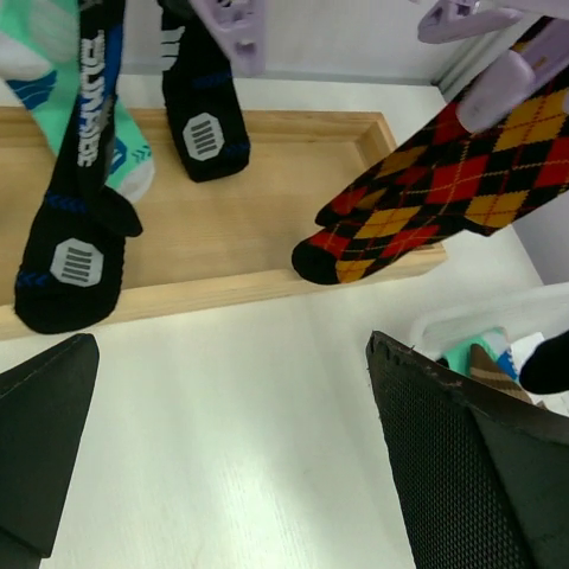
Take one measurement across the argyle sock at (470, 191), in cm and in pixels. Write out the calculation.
Physical size: about 6.4 cm
Opposite edges: (445, 154), (496, 230)
Size in pixels = sqrt((496 - 445)^2 + (230 - 154)^2) = 92 px
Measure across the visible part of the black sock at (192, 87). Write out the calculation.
Physical size: about 7.9 cm
Opposite edges: (164, 95), (231, 78)
Size in pixels = sqrt((231 - 164)^2 + (95 - 78)^2) = 69 px
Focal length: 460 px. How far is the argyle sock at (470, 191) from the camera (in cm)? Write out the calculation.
Distance = focal length * physical size / size in pixels = 460 * 6.4 / 92 = 32.0 cm
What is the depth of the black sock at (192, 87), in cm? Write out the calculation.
Distance = focal length * physical size / size in pixels = 460 * 7.9 / 69 = 52.7 cm
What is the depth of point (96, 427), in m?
0.429
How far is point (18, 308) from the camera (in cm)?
39.3
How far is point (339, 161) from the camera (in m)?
0.661
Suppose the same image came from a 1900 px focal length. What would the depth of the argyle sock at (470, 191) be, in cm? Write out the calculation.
Distance = focal length * physical size / size in pixels = 1900 * 6.4 / 92 = 132.2 cm
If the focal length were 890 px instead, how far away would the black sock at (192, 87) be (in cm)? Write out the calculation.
Distance = focal length * physical size / size in pixels = 890 * 7.9 / 69 = 101.9 cm
